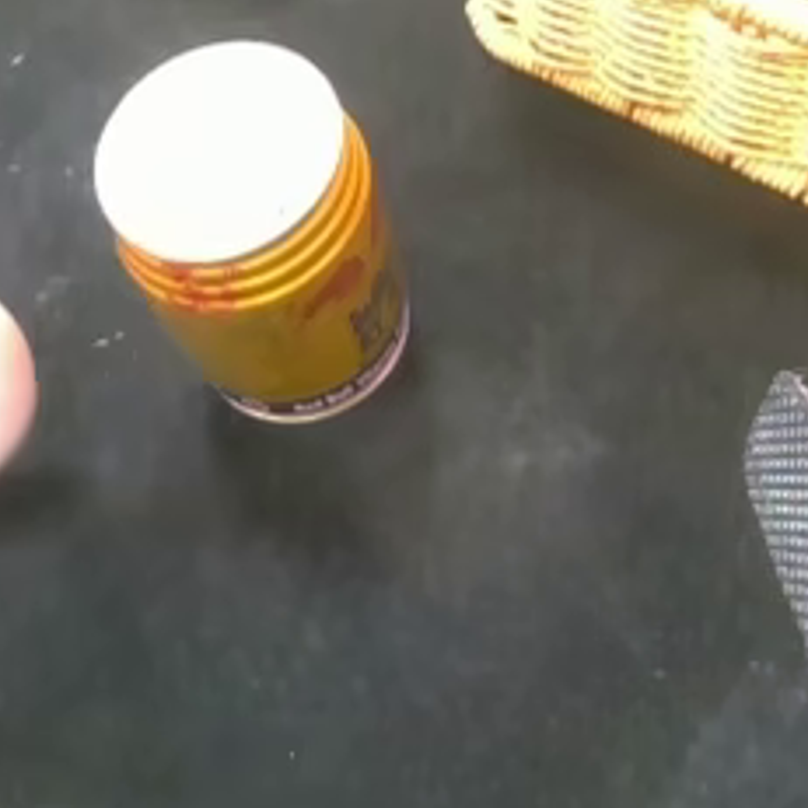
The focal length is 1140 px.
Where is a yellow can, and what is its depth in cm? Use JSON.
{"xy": [232, 152], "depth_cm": 26.1}
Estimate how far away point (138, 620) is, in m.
0.326
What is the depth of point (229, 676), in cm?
31.3
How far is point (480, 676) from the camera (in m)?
0.294
